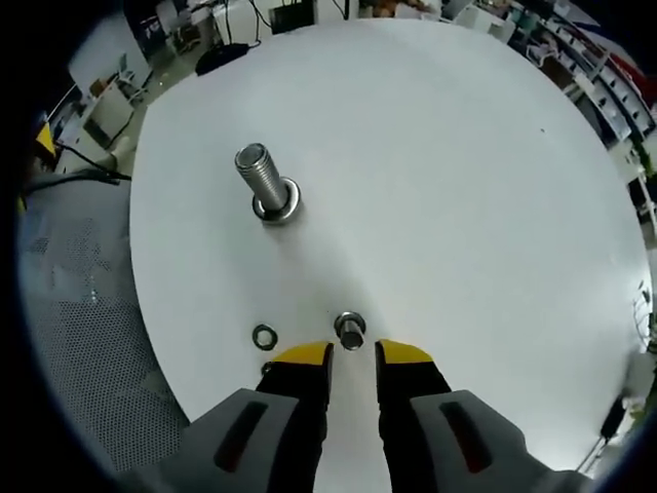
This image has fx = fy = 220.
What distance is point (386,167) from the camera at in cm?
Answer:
Approx. 17 cm
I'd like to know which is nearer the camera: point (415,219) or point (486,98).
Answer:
Point (415,219)
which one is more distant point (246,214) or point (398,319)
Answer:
Point (246,214)
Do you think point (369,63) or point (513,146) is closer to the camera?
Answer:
Point (513,146)
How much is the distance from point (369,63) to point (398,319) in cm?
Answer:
Approx. 33 cm
